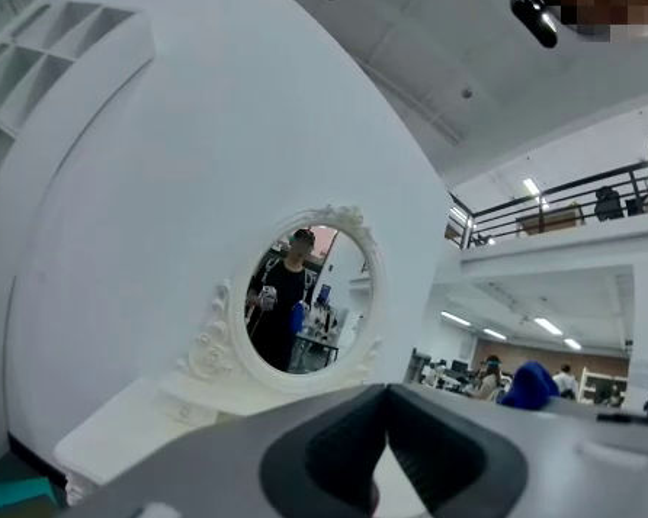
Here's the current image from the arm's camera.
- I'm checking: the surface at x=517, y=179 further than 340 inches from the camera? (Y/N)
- N
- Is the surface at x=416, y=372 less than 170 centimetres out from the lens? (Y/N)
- N
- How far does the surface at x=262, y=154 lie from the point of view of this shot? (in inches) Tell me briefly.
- The surface at x=262, y=154 has a depth from the camera of 31.9 inches.
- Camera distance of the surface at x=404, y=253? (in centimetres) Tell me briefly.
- Looking through the camera, the surface at x=404, y=253 is about 93.7 centimetres away.
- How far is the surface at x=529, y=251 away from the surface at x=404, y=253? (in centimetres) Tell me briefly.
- The straight-line distance between the surface at x=529, y=251 and the surface at x=404, y=253 is 234.6 centimetres.
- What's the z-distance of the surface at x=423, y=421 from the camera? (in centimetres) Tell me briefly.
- The distance between the lens and the surface at x=423, y=421 is 6.7 centimetres.
